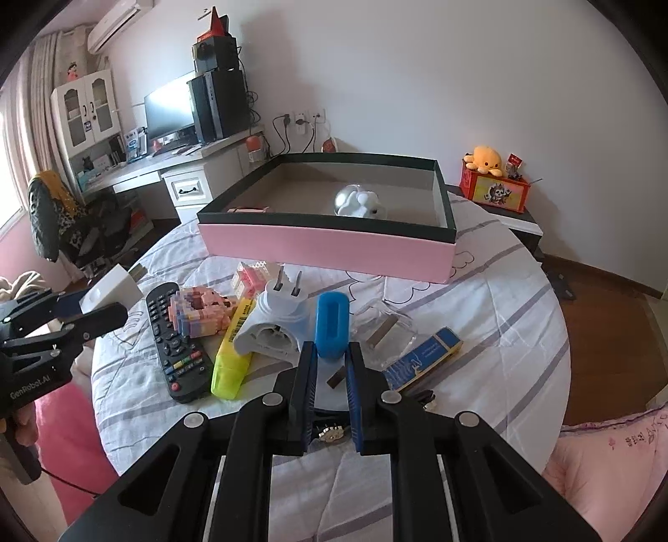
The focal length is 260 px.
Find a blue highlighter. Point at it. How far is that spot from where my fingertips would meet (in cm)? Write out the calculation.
Where the fingertips would meet: at (330, 356), depth ≈ 12.9 cm
Blue highlighter: at (331, 325), depth ≈ 11.5 cm
Forward = object depth - fingertip depth = 11.5 - 12.9 = -1.4 cm
Right of the fingertips ≈ 0.0 cm
Down from the fingertips ≈ -1.9 cm
Distance = √(forward² + right² + down²) = √((-1.4)² + 0.0² + (-1.9)²) = 2.4 cm
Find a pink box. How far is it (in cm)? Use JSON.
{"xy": [326, 246], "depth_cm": 24.1}
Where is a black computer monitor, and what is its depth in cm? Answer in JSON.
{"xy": [166, 111], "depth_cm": 107.5}
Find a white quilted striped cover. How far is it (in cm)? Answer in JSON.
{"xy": [501, 292], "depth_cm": 21.1}
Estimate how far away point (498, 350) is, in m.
0.167
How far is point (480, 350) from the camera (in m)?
0.171
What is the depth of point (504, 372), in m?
0.153
